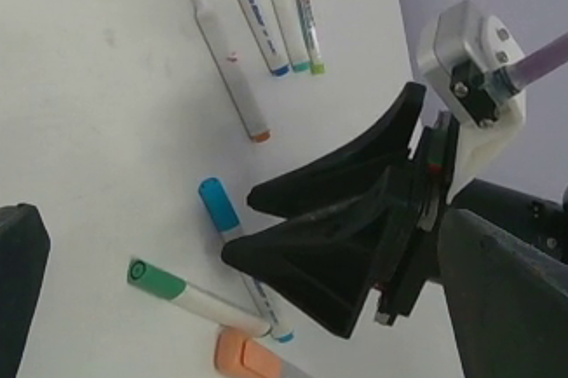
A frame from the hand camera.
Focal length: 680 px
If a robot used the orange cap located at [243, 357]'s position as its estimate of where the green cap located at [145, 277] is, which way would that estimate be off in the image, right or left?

Right.

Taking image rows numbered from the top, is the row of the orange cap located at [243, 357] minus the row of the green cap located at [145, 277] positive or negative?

Positive.

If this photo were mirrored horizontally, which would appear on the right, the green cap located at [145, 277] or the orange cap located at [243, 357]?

The green cap.

